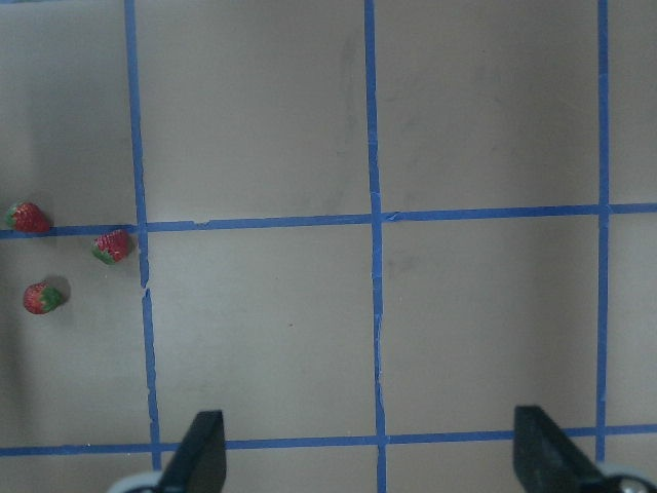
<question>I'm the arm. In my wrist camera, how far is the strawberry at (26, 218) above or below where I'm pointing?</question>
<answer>Up by 5.5 cm.</answer>
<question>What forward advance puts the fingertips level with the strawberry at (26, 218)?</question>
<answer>About 31.1 cm.</answer>
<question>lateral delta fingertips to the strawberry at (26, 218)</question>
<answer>Left by 31.4 cm.</answer>
